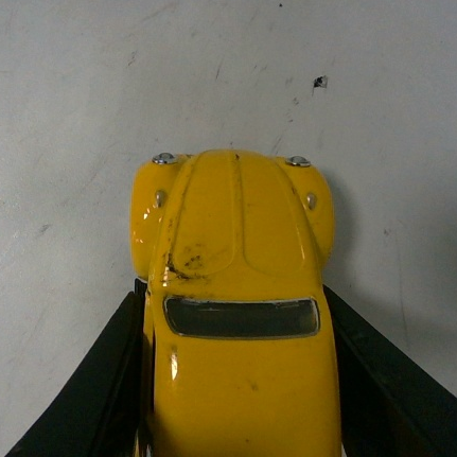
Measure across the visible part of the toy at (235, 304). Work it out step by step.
Real size: about 3.5 cm
Opposite edges: (146, 306), (326, 302)
Apparent size = sqrt((326 - 146)^2 + (306 - 302)^2) = 180 px
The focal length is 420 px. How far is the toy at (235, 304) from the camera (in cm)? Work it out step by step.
Distance = focal length * real size / apparent size = 420 * 3.5 / 180 = 8.2 cm
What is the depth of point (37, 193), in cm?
11.6
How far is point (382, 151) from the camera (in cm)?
12.0
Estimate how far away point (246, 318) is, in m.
0.080
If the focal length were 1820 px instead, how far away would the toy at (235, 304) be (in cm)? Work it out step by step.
Distance = focal length * real size / apparent size = 1820 * 3.5 / 180 = 35.4 cm
